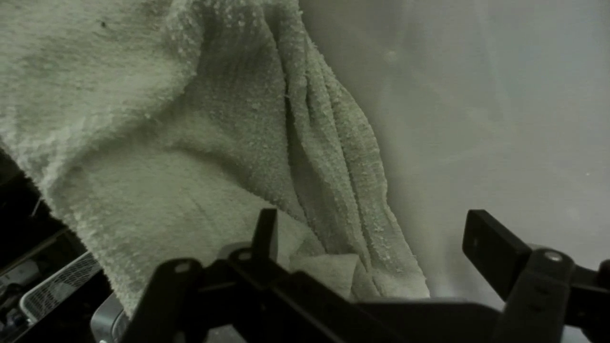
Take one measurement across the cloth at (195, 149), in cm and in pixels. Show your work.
True span ~ 16.6 cm
Edges: (14, 159), (375, 140)
Apparent span = sqrt((375 - 14)**2 + (159 - 140)**2) = 361 px
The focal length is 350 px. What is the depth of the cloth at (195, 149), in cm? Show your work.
Depth = focal length * true span / apparent span = 350 * 16.6 / 361 = 16.1 cm
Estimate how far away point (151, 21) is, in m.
0.15
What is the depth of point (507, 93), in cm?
17.1
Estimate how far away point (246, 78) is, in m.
0.18
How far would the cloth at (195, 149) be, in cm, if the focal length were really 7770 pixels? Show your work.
Depth = focal length * true span / apparent span = 7770 * 16.6 / 361 = 357.3 cm
